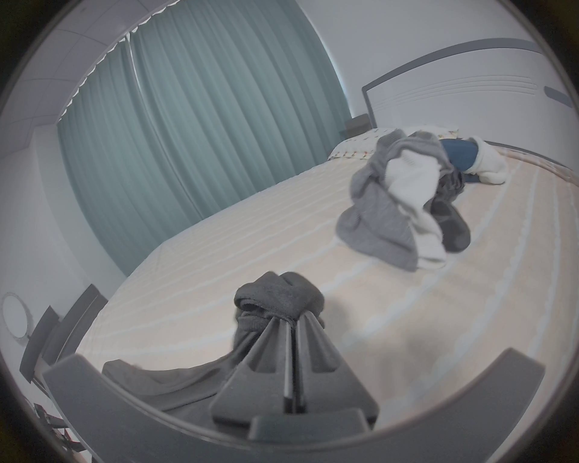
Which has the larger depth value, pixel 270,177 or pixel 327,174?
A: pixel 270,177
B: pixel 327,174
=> A: pixel 270,177
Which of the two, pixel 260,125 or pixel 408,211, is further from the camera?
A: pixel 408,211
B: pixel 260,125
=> B: pixel 260,125
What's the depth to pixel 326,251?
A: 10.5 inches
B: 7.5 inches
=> A: 10.5 inches
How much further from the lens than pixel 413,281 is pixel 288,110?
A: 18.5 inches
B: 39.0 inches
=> B: 39.0 inches
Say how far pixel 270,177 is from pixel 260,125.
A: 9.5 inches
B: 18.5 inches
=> B: 18.5 inches
